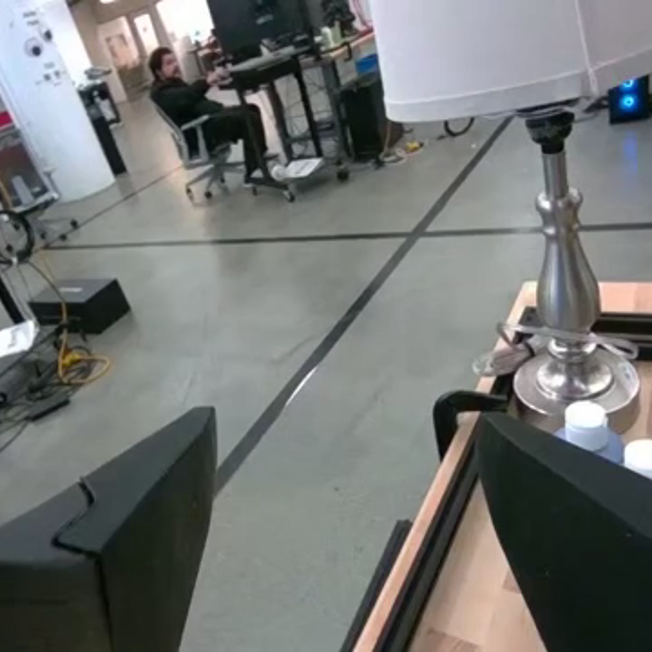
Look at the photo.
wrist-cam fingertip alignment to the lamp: 11.4 centimeters right, 9.6 centimeters up.
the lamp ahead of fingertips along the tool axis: 33.8 centimeters.
